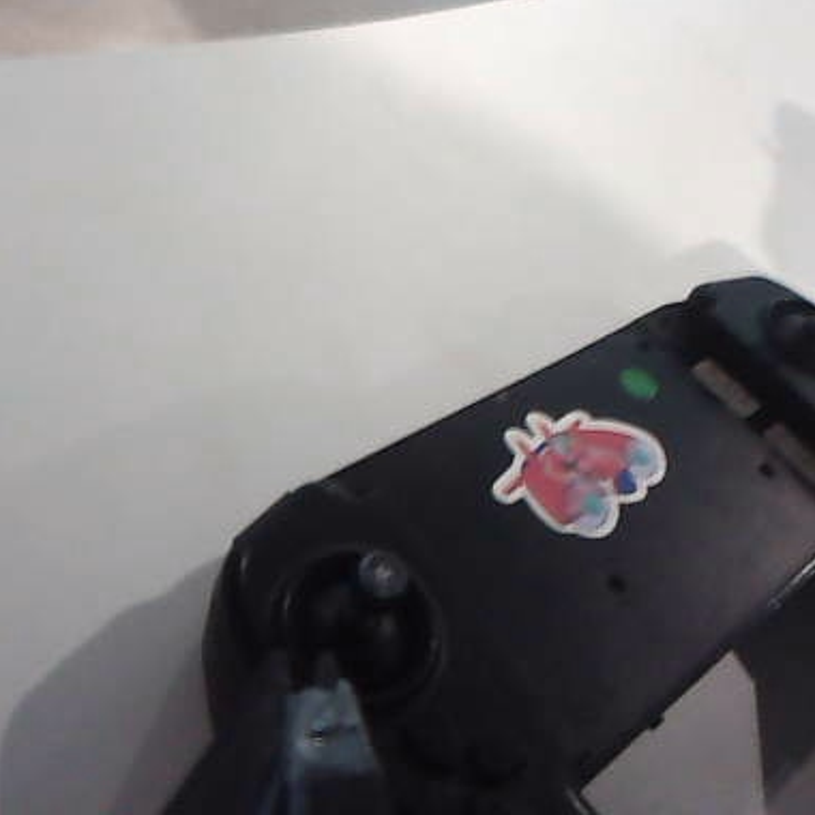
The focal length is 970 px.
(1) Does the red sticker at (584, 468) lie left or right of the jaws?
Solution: Right
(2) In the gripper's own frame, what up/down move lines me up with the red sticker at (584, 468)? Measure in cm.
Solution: Down by 7.6 centimeters
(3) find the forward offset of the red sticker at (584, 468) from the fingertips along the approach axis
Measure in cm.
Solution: 13.0 centimeters
